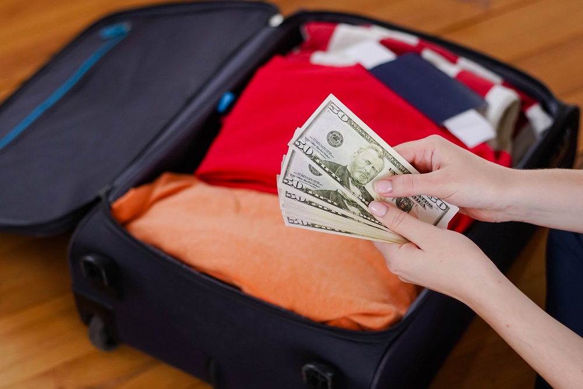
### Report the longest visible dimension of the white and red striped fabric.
About 31.8 cm

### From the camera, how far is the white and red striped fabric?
About 116.9 cm

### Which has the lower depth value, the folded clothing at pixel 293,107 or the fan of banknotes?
The fan of banknotes

